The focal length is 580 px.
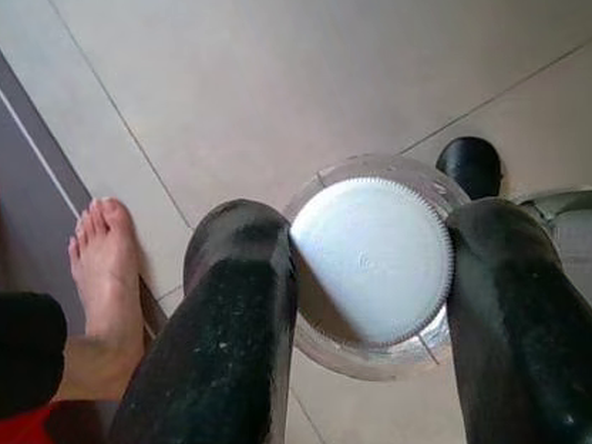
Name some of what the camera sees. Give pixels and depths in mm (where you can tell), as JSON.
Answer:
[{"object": "clear tub", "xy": [369, 266]}, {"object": "tiled floor", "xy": [293, 20], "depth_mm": 643}]

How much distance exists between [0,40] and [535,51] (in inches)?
24.78

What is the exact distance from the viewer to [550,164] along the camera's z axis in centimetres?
61.5

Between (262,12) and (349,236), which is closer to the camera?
(349,236)

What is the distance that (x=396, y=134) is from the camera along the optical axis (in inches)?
25.29

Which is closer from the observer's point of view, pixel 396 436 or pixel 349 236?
pixel 349 236

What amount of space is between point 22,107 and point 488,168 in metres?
0.56

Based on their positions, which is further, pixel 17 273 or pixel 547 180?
pixel 17 273

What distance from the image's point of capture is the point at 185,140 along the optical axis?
692 mm

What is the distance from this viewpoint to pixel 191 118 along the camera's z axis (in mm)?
685

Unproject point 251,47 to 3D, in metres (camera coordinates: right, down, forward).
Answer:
(-0.051, -0.201, 0.657)

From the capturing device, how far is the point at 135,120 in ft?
2.29

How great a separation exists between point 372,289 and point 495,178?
1.867ft

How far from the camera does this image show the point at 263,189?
685 mm

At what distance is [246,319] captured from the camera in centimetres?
6.7

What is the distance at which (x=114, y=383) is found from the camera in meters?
0.67

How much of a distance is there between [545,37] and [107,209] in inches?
21.38

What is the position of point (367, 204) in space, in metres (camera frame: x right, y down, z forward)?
(0.011, -0.003, 0.088)
